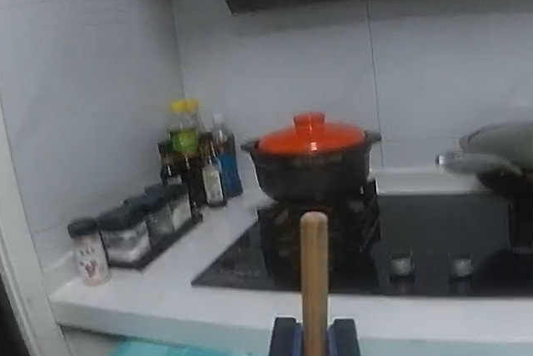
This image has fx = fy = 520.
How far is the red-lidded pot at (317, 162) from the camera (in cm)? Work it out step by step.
True span: about 20.3 cm
Edge pixels: (250, 157), (369, 157)
Apparent span = 369 - 250 = 119 px
Depth = focal length * true span / apparent span = 520 * 20.3 / 119 = 88.7 cm
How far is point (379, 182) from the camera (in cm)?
115.3
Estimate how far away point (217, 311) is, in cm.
72.4
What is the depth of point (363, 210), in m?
0.919
